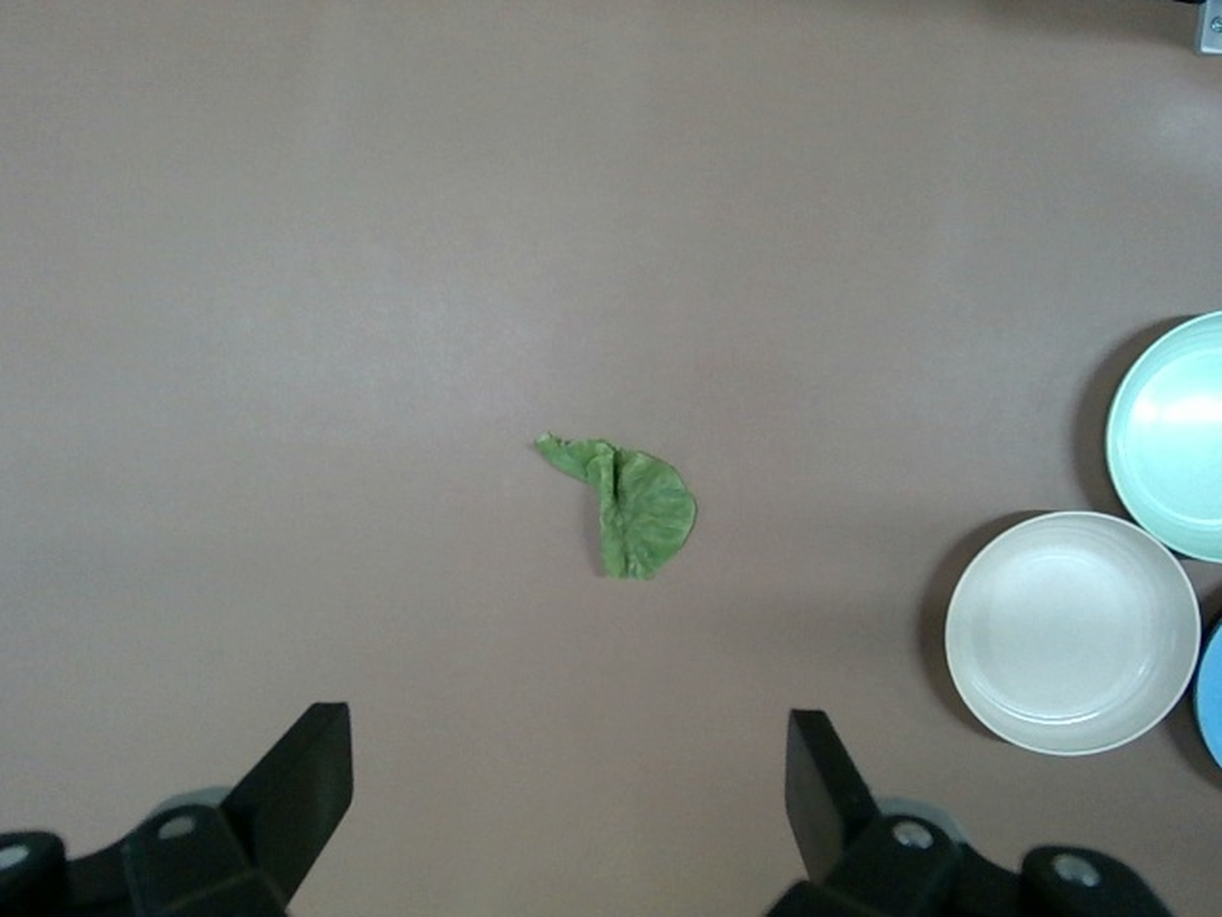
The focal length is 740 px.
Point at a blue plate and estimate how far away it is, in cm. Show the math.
Location: (1165, 421)
Endpoints: (1163, 337), (1163, 541)
Size in pixels = 541 - 337 = 204 px
Physical size ≈ 16.0 cm
Depth = focal length * physical size / size in pixels = 740 * 16.0 / 204 = 58.0 cm
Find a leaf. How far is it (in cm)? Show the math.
Location: (646, 507)
Endpoints: (597, 440), (664, 562)
Size in pixels = sqrt((664 - 597)^2 + (562 - 440)^2) = 139 px
Physical size ≈ 11.7 cm
Depth = focal length * physical size / size in pixels = 740 * 11.7 / 139 = 62.3 cm
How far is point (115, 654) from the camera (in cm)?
65.3
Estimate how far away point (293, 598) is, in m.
0.64
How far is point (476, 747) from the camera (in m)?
0.64
